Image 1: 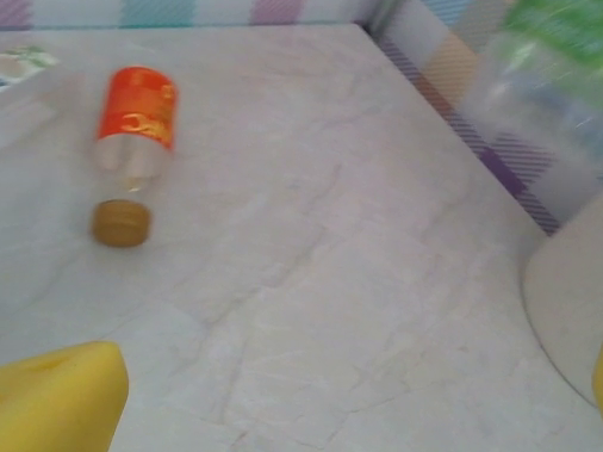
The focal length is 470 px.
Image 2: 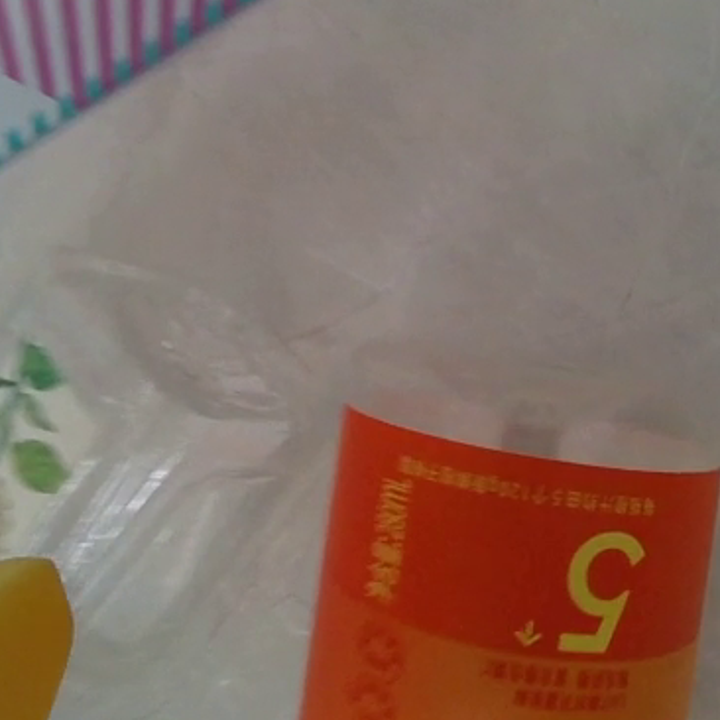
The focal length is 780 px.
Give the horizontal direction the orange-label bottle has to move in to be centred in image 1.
right

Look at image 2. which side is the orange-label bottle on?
right

